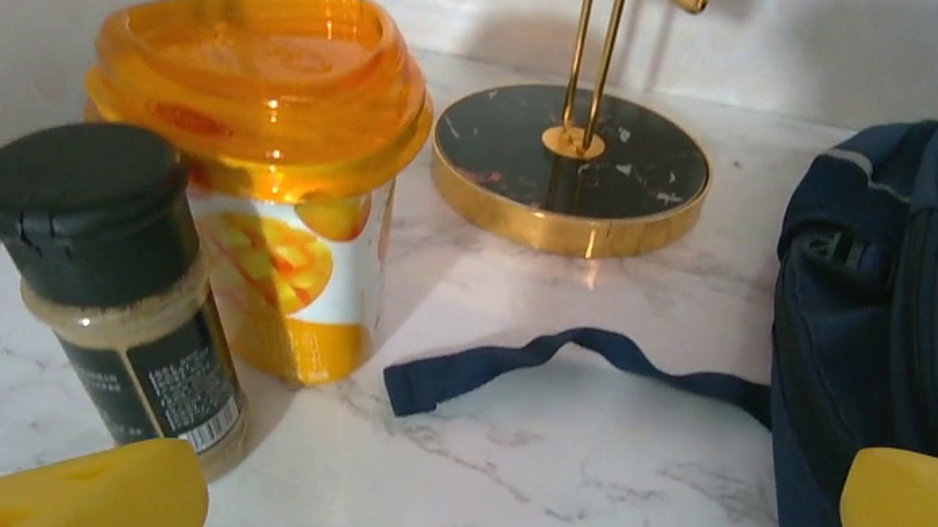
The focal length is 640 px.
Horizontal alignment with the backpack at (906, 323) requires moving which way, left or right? Right.
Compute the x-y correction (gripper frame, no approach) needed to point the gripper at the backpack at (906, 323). 14.4 centimetres to the right / 5.8 centimetres down.
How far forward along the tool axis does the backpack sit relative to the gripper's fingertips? Approx. 13.3 centimetres.
